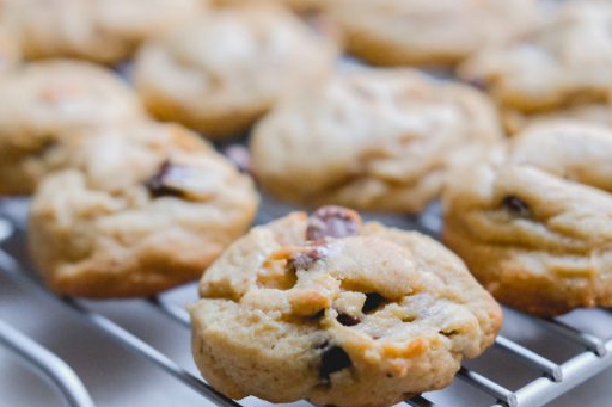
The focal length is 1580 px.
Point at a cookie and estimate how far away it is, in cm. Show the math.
Location: (338, 314)
Opposite edges: (193, 316), (499, 312)
Apparent size = sqrt((499 - 193)^2 + (316 - 312)^2) = 306 px
Actual size ≈ 5.6 cm
Distance from the camera = focal length * actual size / apparent size = 1580 * 5.6 / 306 = 28.9 cm
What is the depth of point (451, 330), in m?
0.287
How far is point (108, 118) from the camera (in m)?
0.380
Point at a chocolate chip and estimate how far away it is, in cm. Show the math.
Location: (332, 223)
Opposite edges: (307, 227), (360, 219)
Apparent size = sqrt((360 - 307)^2 + (227 - 219)^2) = 54 px
Actual size ≈ 1.0 cm
Distance from the camera = focal length * actual size / apparent size = 1580 * 1.0 / 54 = 29.3 cm
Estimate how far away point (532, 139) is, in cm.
33.2
